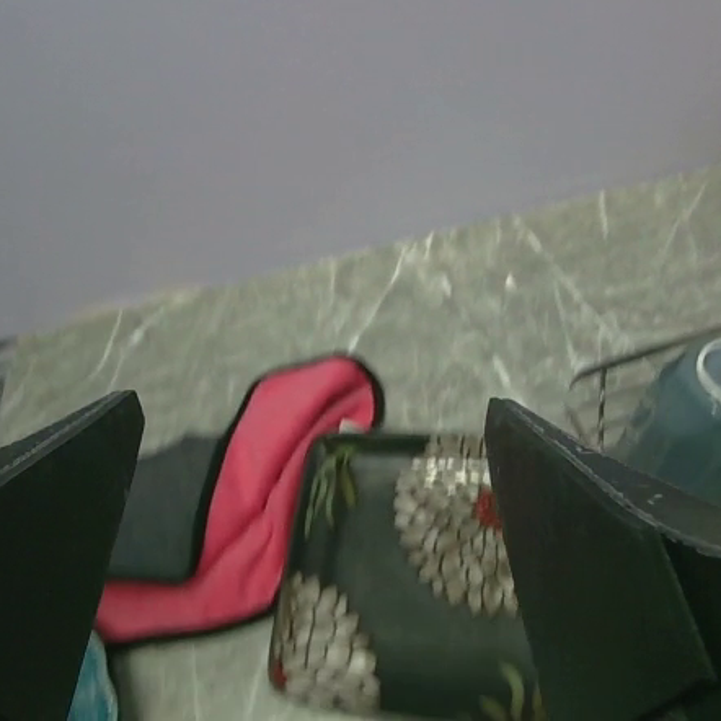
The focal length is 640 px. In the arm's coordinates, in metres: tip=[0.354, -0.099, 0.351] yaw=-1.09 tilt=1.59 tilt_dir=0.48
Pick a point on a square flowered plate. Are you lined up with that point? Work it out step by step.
Square flowered plate: at (405, 589)
Spot straight below the gripper: (410, 695)
Offset right in the picture ≈ -0.001 m
Offset up in the picture ≈ 0.068 m
Picture right, in the arm's axes = (cos(yaw), sin(yaw)) = (cos(-1.09), sin(-1.09)) = (0.462, -0.887)
Picture up, in the arm's axes = (-sin(yaw), cos(yaw)) = (0.887, 0.462)
Move = offset right · picture right + offset up · picture up = -0.001 · (0.462, -0.887) + 0.068 · (0.887, 0.462) = (0.060, 0.032) m
New position = tip + move = (0.354, -0.099) + (0.060, 0.032) = (0.414, -0.067) m
Length of the move = √(0.060² + 0.032²) = 0.068 m
Lined up (within 0.02 m)? 0.068 ≥ 0.02, so no
